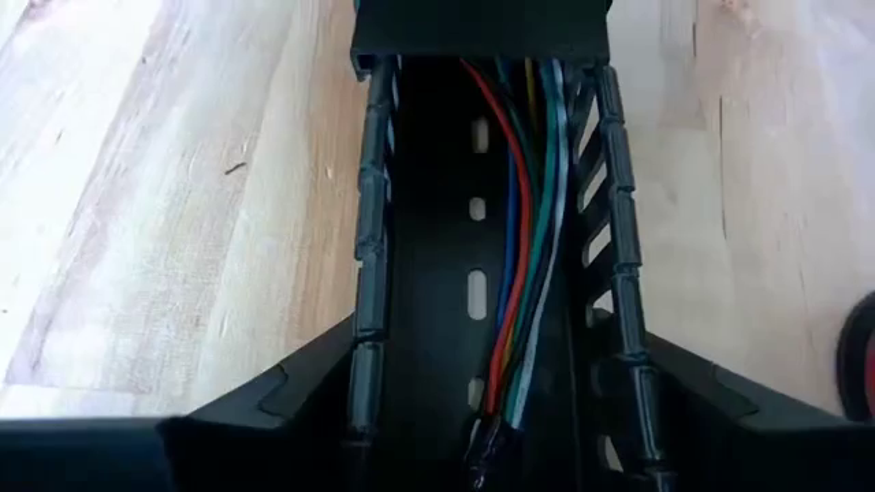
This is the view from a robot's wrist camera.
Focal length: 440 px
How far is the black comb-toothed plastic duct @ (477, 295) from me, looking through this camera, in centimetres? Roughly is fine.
Approx. 11 cm
